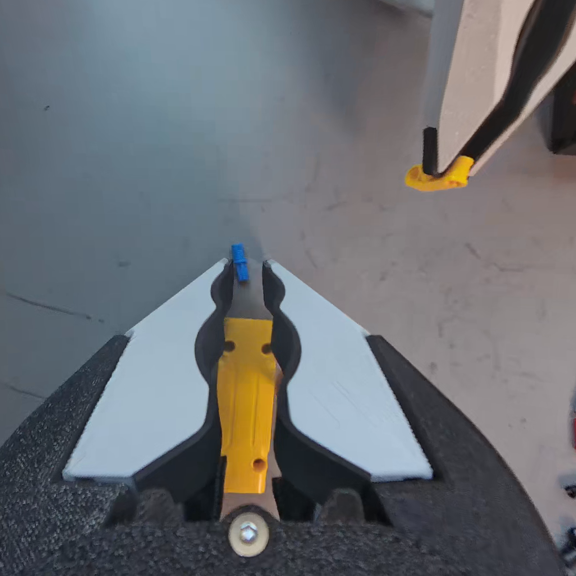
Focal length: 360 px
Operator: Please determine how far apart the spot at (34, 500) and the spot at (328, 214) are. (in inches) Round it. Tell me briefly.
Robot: The Euclidean distance from the spot at (34, 500) to the spot at (328, 214) measures 6 in.
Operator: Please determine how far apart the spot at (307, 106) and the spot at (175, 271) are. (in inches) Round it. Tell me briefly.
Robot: The Euclidean distance from the spot at (307, 106) to the spot at (175, 271) measures 4 in.
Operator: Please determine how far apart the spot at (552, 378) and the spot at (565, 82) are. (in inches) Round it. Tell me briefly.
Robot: The Euclidean distance from the spot at (552, 378) to the spot at (565, 82) measures 5 in.
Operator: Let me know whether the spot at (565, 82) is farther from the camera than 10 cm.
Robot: yes
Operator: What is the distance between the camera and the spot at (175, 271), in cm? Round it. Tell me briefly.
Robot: The distance between the lens and the spot at (175, 271) is 15 cm.
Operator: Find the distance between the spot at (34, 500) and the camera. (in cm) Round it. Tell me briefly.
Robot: The distance between the lens and the spot at (34, 500) is 5 cm.
